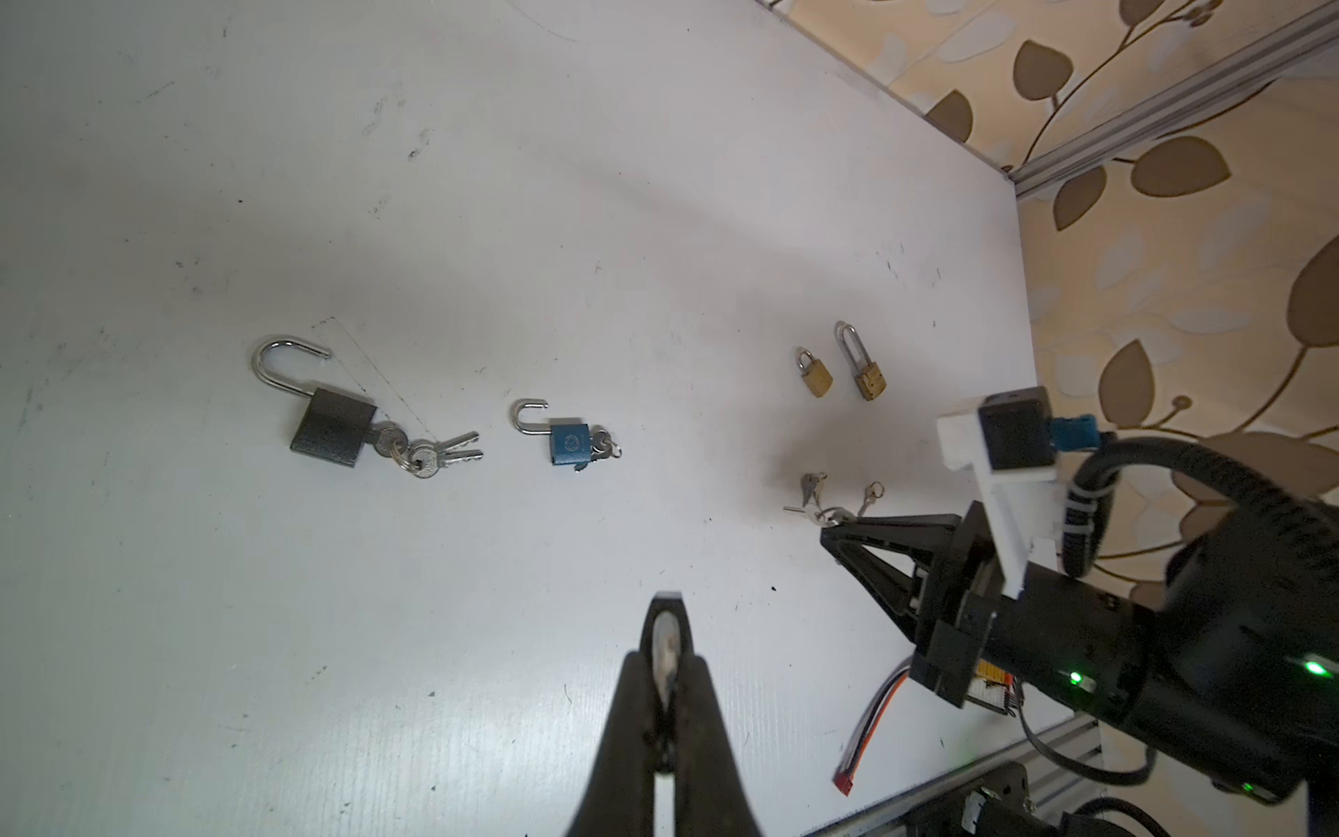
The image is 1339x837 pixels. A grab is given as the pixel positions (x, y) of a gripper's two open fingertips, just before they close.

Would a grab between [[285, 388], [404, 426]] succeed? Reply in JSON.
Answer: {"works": true}

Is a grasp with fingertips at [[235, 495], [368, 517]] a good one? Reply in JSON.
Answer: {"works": false, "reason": "misses"}

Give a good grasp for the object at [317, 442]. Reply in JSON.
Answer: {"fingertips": [[280, 414], [391, 446]]}

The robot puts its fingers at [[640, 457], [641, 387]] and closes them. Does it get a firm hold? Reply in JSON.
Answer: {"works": false, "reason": "misses"}

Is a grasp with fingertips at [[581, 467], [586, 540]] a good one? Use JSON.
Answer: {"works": false, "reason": "finger_hits_object"}

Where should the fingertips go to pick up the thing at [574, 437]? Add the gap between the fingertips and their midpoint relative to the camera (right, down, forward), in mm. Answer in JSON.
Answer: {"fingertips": [[579, 485], [580, 409]], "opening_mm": 47, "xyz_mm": [-59, 18, 311]}

